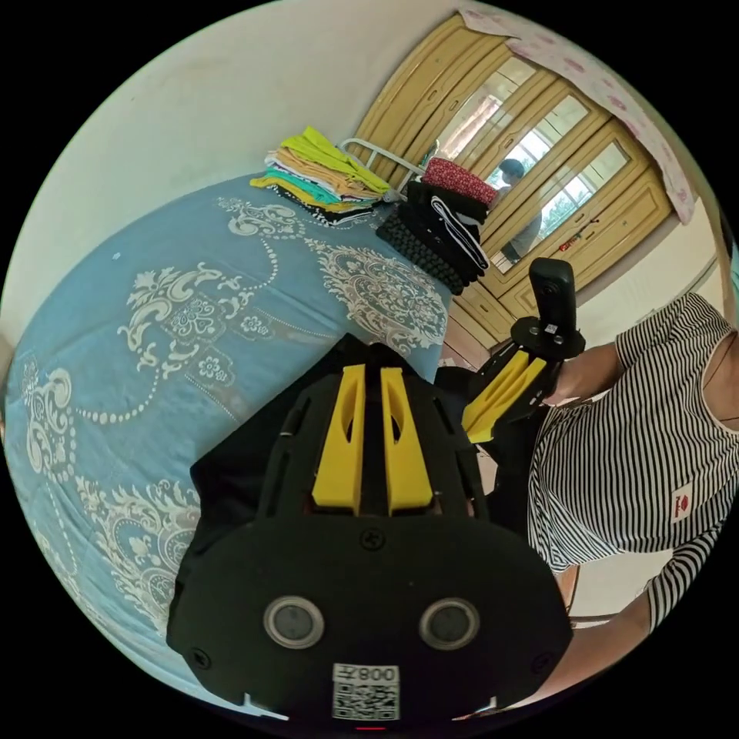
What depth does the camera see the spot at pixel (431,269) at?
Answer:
863 millimeters
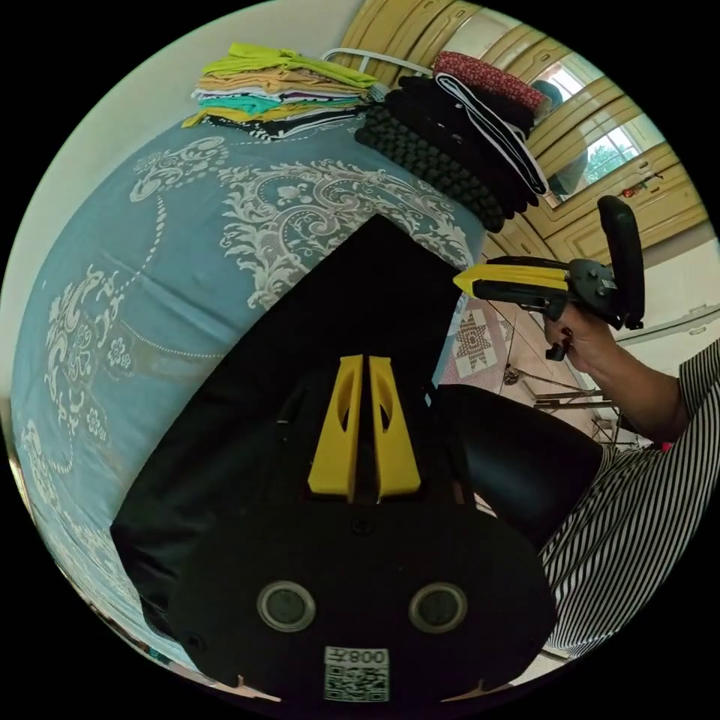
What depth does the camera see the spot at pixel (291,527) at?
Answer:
45 millimeters
